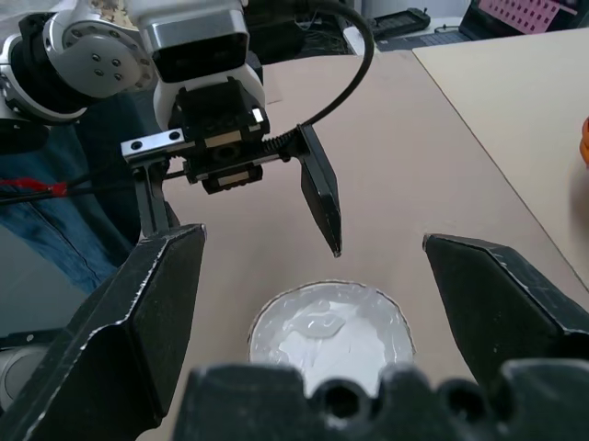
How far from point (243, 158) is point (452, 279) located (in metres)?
0.145

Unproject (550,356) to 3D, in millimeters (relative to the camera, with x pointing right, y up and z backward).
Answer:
(43, -23, -59)

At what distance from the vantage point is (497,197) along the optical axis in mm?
377

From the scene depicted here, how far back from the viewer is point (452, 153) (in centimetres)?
42.8

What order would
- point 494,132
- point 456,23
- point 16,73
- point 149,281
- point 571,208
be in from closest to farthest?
point 149,281, point 16,73, point 571,208, point 494,132, point 456,23

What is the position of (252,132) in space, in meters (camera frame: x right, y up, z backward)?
(-0.019, 0.044, -0.186)

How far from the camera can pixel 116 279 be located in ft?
0.216

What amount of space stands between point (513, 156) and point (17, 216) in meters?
0.790

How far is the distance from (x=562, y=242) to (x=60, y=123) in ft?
1.470

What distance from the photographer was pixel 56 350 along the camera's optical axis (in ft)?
0.178

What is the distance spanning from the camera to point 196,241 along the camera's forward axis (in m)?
0.091

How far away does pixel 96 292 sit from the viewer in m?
0.063

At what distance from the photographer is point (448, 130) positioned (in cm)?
46.0

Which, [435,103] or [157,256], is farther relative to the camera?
[435,103]

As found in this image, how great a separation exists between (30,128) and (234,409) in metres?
0.316

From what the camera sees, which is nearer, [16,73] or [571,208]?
[16,73]

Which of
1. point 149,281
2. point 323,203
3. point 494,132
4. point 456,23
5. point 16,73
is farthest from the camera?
point 456,23

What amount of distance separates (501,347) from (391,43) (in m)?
1.111

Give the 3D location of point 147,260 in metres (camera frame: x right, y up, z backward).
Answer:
(-0.028, -0.008, -0.070)

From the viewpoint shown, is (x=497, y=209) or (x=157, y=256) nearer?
(x=157, y=256)

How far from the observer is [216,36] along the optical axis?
0.481ft

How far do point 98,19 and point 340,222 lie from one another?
0.185 metres

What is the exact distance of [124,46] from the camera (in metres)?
0.222
